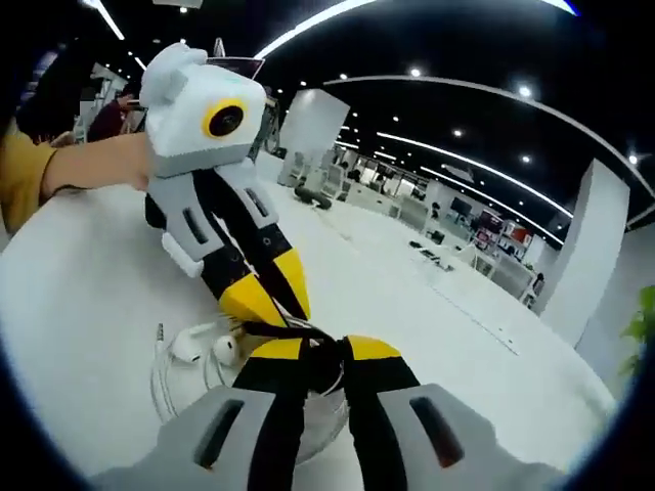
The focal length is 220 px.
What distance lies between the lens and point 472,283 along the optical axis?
50.6 cm

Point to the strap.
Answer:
(326,370)

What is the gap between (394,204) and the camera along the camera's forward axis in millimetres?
2623

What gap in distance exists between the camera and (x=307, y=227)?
381 millimetres

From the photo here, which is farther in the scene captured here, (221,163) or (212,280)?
(221,163)

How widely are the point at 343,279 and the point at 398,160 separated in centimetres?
558.7

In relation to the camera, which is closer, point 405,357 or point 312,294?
point 405,357

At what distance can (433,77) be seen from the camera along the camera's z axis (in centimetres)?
207.9

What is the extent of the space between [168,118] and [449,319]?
36.7 centimetres

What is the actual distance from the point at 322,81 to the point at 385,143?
7.263 feet

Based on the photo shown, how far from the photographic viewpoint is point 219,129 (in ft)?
0.333

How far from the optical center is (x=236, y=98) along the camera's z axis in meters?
0.093

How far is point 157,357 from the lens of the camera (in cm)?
7.2

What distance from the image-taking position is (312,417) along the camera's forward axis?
0.084 meters

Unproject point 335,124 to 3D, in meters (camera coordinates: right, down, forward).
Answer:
(0.204, -2.739, 4.418)

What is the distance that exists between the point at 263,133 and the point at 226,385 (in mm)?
498

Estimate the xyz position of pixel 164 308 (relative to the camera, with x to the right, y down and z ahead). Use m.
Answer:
(-0.101, 0.041, 0.103)

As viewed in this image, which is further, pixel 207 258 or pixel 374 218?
pixel 374 218
